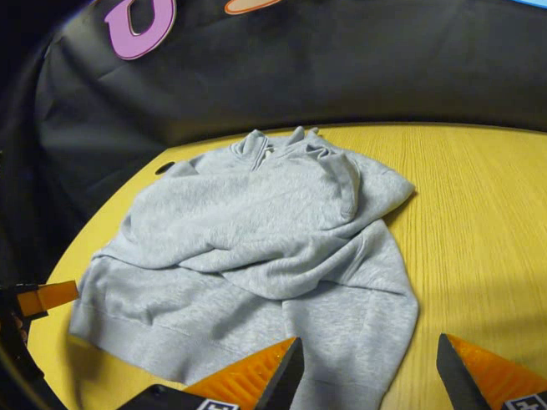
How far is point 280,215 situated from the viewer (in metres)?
0.286

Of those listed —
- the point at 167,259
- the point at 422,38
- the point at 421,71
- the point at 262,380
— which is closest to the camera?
the point at 262,380

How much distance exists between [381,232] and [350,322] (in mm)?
99

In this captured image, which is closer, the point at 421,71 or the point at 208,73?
the point at 421,71

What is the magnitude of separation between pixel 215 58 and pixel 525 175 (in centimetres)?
62.8

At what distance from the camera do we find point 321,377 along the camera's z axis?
14.7cm

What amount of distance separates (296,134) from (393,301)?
1.217ft

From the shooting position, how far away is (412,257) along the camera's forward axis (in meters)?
0.218

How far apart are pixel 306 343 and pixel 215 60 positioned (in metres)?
0.588

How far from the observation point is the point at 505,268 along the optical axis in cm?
16.5

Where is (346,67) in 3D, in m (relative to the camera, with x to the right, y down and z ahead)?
(0.111, -0.299, 0.434)

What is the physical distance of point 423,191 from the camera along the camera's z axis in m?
0.291

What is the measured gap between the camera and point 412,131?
0.441 metres

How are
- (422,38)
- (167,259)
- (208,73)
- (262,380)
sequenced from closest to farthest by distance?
(262,380), (167,259), (422,38), (208,73)

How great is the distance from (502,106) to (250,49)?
1.699 ft

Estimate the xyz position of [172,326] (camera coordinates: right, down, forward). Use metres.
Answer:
(-0.106, 0.120, 0.218)

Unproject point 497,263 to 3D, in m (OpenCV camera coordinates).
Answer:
(0.199, 0.058, 0.174)

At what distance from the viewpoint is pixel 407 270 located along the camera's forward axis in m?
0.208

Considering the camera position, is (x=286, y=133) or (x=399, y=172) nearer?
(x=399, y=172)

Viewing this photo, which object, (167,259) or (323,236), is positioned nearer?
(323,236)

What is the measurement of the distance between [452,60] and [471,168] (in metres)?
0.249

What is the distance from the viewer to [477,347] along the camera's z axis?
0.086m

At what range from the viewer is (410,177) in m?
0.324
